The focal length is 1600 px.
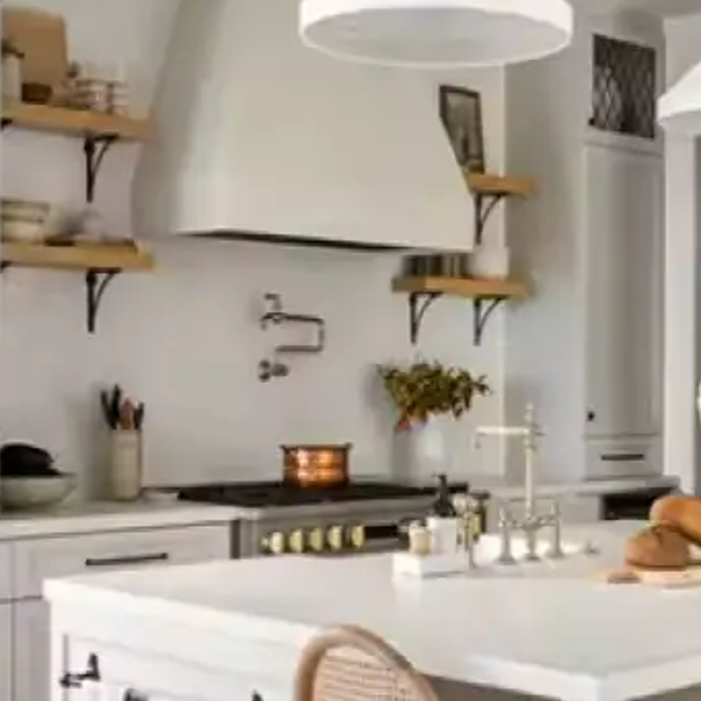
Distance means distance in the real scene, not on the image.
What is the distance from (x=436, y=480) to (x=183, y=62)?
1721 millimetres

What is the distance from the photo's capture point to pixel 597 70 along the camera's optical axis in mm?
6261

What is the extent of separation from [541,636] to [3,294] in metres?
2.92

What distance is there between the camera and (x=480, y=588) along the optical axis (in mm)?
2950

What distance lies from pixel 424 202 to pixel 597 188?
0.91 meters

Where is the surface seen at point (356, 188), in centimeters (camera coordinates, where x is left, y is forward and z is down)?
(-2, 540, -54)

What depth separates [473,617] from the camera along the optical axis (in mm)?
2570

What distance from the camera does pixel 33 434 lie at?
498 centimetres

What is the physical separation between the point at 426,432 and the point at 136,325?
4.33 ft

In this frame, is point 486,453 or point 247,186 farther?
point 486,453

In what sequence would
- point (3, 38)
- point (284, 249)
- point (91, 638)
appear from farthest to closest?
point (284, 249) > point (3, 38) > point (91, 638)

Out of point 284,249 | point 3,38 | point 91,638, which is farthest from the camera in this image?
point 284,249

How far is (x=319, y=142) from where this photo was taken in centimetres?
533

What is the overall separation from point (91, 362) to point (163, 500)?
52 cm

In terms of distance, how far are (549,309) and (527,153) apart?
630 millimetres

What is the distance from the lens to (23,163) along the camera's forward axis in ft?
16.4

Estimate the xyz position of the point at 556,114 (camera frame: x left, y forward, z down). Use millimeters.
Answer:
(-799, 6243, -916)

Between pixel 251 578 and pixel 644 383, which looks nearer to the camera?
pixel 251 578

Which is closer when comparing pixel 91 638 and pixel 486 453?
pixel 91 638

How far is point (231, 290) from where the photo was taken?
5558mm

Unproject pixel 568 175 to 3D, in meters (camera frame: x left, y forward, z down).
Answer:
(-0.84, 6.19, -0.67)

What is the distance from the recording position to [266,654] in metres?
2.55

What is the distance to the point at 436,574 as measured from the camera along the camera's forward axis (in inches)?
124
